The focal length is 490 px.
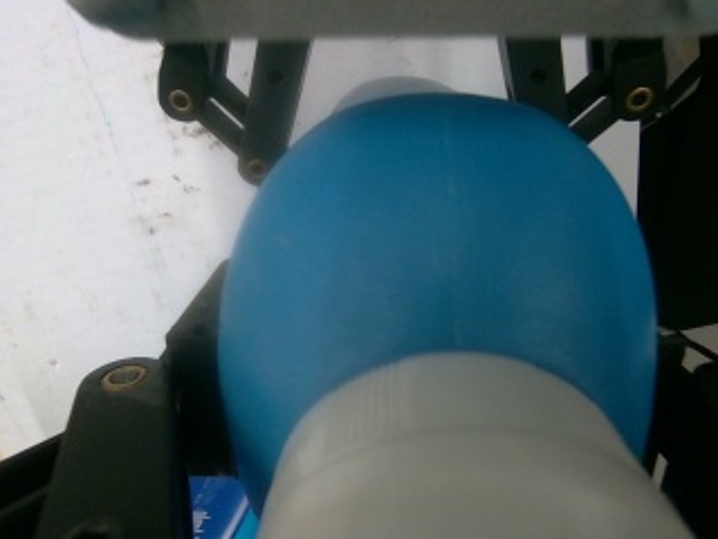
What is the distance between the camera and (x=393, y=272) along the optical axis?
7.6 centimetres

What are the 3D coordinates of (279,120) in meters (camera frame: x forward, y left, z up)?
(0.115, 0.019, 0.035)

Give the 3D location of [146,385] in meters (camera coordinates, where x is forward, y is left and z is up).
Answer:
(0.080, 0.035, -0.019)

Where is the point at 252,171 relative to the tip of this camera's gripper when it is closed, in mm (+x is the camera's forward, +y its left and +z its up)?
(10, 36, 32)

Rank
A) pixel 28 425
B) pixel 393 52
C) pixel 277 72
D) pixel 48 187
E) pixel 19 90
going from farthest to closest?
pixel 28 425, pixel 48 187, pixel 19 90, pixel 393 52, pixel 277 72

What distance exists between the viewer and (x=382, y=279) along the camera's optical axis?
7.6cm

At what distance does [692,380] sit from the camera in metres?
0.08

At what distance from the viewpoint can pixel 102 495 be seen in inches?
2.36

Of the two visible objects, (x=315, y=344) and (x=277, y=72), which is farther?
(x=277, y=72)

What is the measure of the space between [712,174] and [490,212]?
40.3 centimetres

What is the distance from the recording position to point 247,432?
0.276 feet

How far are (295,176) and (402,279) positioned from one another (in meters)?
0.03

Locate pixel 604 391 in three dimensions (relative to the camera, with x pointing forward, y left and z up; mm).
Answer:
(76, -38, -19)

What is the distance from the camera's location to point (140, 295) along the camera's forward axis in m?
0.34

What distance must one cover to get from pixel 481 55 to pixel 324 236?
215 millimetres

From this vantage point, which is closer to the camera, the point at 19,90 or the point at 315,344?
the point at 315,344

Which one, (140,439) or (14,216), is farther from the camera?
(14,216)

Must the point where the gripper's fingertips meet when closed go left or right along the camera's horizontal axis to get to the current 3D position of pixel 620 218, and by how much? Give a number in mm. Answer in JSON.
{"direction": "right", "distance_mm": 36}

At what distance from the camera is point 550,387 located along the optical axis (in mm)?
64

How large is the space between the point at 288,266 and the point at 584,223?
4.9 cm

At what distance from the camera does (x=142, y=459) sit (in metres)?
0.07

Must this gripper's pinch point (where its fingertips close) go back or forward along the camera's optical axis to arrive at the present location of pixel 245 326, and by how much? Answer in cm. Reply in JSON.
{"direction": "back", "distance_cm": 2.9}

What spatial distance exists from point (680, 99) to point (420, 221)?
44.0 centimetres

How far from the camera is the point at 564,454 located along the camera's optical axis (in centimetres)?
5.3

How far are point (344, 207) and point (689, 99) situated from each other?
0.43m

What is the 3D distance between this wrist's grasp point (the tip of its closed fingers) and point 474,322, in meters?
0.04

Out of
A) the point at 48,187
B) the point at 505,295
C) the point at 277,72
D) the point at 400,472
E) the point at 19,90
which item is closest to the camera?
the point at 400,472
